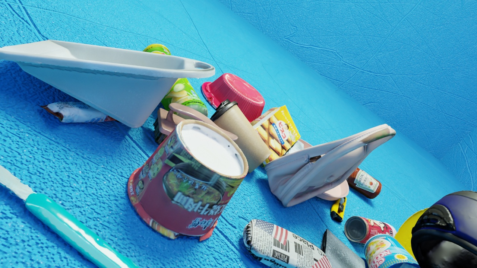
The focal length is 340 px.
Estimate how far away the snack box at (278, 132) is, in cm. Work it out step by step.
Edge pixels: (263, 113), (283, 155)
Actual size parallel to the image plane ≈ 10.3 cm
Apparent size = √((283 − 263)² + (155 − 113)²) = 47 px
Distance from the camera = focal length × actual size ÷ apparent size = 340 × 10.3 ÷ 47 = 74.5 cm
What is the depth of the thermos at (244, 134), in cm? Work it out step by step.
Edge pixels: (219, 104), (261, 163)
Actual size parallel to the image plane ≈ 14.3 cm
Apparent size = √((261 − 219)² + (163 − 104)²) = 72 px
Distance from the camera = focal length × actual size ÷ apparent size = 340 × 14.3 ÷ 72 = 67.5 cm
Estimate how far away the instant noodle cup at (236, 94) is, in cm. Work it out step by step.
Edge pixels: (203, 83), (263, 107)
Actual size parallel to the image plane ≈ 17.1 cm
Apparent size = √((263 − 203)² + (107 − 83)²) = 65 px
Distance from the camera = focal length × actual size ÷ apparent size = 340 × 17.1 ÷ 65 = 89.4 cm
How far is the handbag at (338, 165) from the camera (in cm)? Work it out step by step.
Edge pixels: (269, 187), (395, 133)
Actual size parallel to the image plane ≈ 25.7 cm
Apparent size = √((395 − 269)² + (187 − 133)²) = 137 px
Distance from the camera = focal length × actual size ÷ apparent size = 340 × 25.7 ÷ 137 = 63.8 cm
